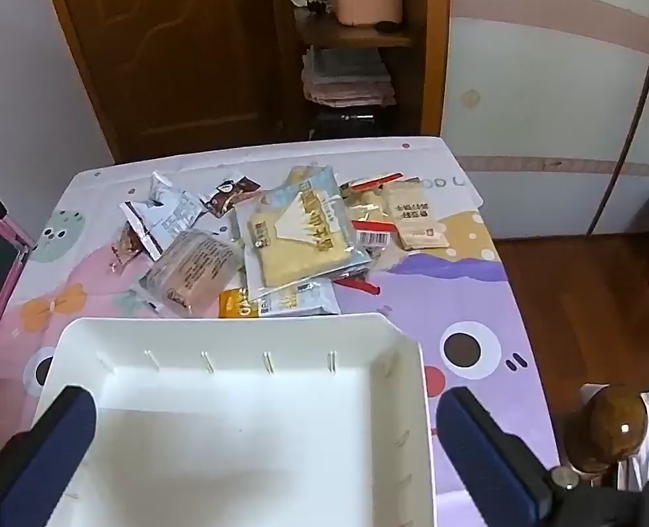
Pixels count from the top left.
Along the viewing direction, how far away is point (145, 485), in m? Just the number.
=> 0.304
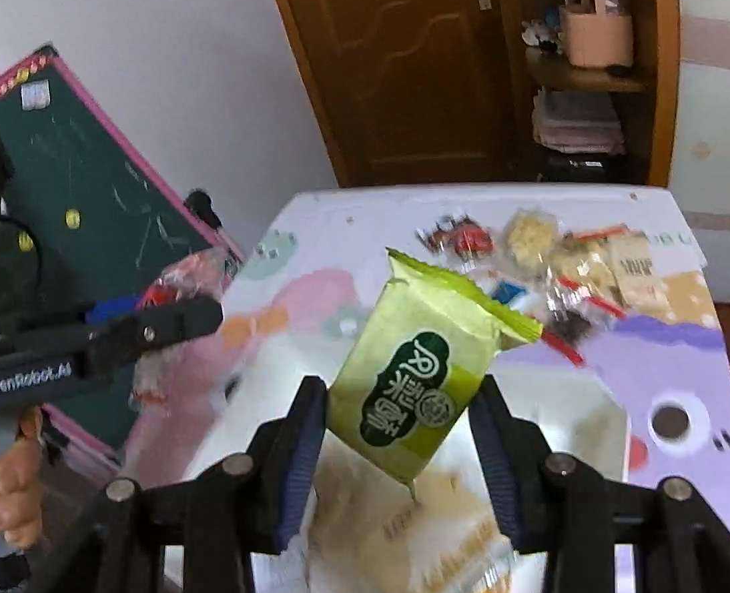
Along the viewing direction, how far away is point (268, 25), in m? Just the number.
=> 1.308
